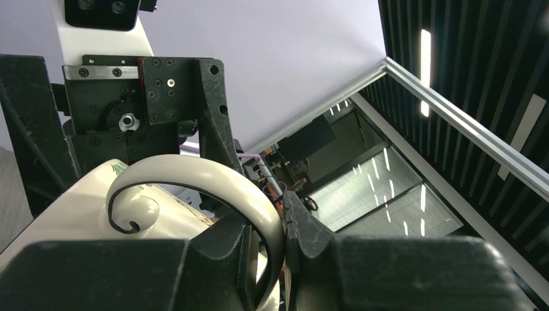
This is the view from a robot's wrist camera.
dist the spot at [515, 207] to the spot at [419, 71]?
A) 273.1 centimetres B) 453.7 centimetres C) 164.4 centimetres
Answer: C) 164.4 centimetres
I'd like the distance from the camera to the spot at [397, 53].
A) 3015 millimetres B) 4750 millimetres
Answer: A) 3015 millimetres
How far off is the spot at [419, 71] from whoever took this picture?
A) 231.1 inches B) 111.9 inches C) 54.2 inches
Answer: B) 111.9 inches
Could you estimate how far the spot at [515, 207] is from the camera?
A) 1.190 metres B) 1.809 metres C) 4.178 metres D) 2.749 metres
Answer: D) 2.749 metres
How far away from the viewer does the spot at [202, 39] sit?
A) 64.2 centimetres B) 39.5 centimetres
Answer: A) 64.2 centimetres
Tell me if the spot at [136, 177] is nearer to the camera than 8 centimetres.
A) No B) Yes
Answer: A) No
